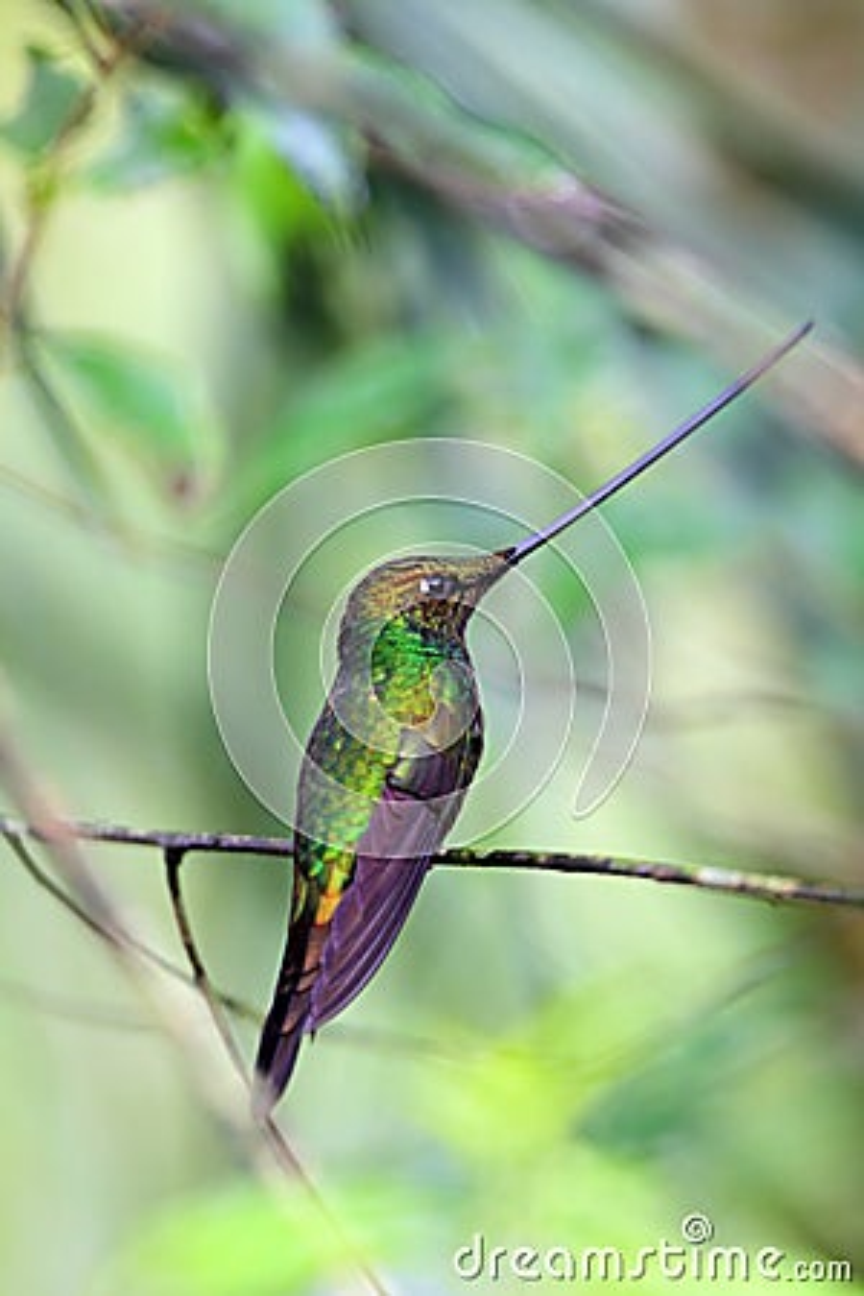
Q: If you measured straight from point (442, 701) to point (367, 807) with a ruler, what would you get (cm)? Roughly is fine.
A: 3 cm.
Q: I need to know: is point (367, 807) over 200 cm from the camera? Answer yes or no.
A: No.
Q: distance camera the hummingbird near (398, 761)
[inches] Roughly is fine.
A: 30 in.
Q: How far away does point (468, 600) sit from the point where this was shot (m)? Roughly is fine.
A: 0.77 m.
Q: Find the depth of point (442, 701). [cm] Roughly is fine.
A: 77 cm.
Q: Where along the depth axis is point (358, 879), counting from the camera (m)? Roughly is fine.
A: 0.75 m.
